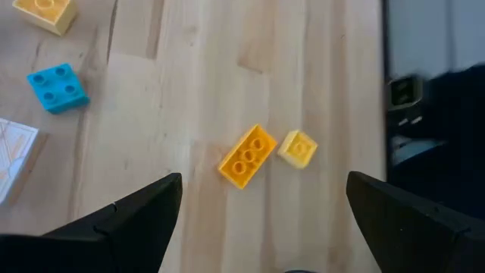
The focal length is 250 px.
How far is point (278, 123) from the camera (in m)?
0.30
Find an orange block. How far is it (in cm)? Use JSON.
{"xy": [248, 156], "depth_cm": 25.9}
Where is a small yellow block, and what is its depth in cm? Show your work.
Pixel: (298, 148)
Endpoints: (289, 163), (306, 134)
Span in the image = sqrt((306 - 289)**2 + (163 - 134)**2) = 34 px
Actual span ~ 3.8 cm
Depth = focal length * actual span / span in the image = 250 * 3.8 / 34 = 27.9 cm
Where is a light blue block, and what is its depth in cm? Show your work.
Pixel: (57, 86)
Endpoints: (51, 67), (65, 111)
Span in the image = sqrt((65 - 51)**2 + (111 - 67)**2) = 46 px
Actual span ~ 3.7 cm
Depth = focal length * actual span / span in the image = 250 * 3.7 / 46 = 20.1 cm
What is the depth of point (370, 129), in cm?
34.8
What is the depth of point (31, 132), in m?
0.19
